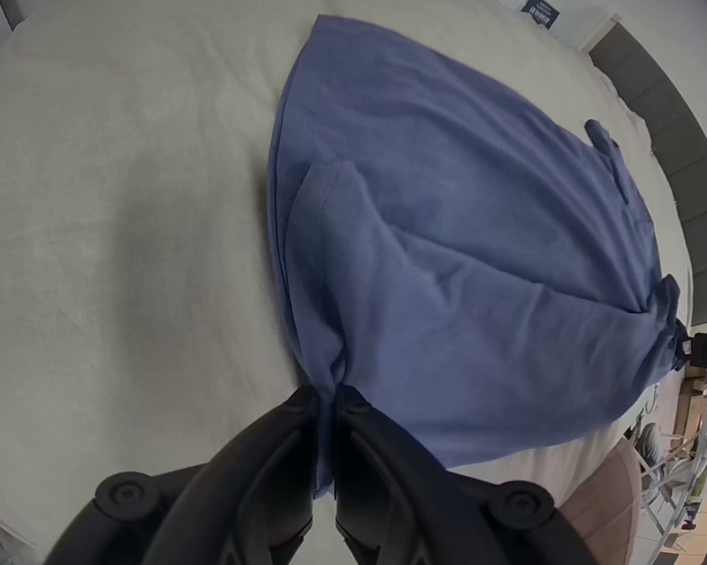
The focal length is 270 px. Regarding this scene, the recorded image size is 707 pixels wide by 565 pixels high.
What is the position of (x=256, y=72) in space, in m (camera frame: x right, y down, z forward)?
(-0.066, -0.151, 0.148)

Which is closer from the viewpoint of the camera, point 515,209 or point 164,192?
point 164,192

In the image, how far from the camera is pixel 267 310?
0.126 metres

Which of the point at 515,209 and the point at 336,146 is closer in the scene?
the point at 336,146

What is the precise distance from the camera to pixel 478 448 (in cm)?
15.2

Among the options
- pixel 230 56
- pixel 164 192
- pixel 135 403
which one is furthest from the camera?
pixel 230 56

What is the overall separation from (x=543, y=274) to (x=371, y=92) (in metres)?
0.192

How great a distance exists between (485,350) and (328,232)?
12.8cm

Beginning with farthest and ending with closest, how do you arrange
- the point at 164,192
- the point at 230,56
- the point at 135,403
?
the point at 230,56
the point at 164,192
the point at 135,403

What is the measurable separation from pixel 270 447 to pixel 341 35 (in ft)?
0.901

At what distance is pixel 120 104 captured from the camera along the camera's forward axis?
11.8cm

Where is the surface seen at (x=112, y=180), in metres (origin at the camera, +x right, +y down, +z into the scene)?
(-0.143, -0.061, 0.111)

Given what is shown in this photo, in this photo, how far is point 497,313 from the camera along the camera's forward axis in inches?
6.73

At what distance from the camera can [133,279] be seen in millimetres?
109

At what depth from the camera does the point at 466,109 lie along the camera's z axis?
0.615 ft

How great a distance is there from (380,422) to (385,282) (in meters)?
0.075

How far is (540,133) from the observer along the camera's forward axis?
0.713 ft

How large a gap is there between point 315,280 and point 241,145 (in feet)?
0.300

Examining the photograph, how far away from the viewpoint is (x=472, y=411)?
15.8 cm

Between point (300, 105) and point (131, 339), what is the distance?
0.168m

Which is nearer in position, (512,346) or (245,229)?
(245,229)

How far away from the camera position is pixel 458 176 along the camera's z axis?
17.4 centimetres

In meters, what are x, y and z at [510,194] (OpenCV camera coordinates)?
(0.127, -0.069, 0.188)
